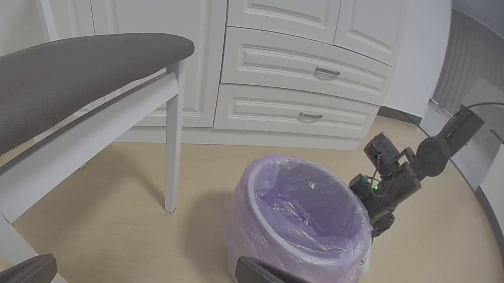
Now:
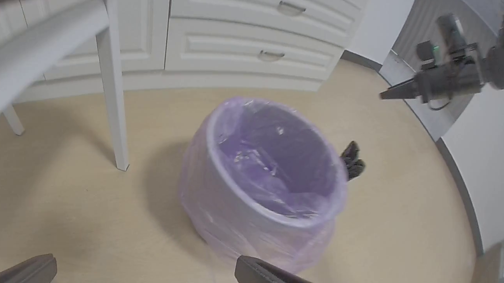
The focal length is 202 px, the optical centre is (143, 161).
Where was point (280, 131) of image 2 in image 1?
[312, 185]
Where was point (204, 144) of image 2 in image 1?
[245, 195]
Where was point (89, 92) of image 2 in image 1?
[145, 141]
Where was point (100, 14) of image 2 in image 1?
[173, 86]
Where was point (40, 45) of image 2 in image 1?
[138, 104]
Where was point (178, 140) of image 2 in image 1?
[221, 191]
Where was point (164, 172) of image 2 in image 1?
[207, 218]
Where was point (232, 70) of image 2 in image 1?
[273, 130]
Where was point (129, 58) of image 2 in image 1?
[183, 115]
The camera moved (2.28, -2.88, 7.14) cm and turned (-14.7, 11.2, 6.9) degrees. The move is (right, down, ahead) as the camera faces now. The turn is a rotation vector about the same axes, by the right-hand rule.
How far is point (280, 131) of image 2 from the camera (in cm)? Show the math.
Same point in image 1: (312, 185)
Lens distortion: too large to triangulate
Depth by eye ~ 32.3 cm
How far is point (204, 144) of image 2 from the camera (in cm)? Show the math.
Same point in image 1: (245, 195)
Lens distortion: too large to triangulate
Depth by eye ~ 26.3 cm
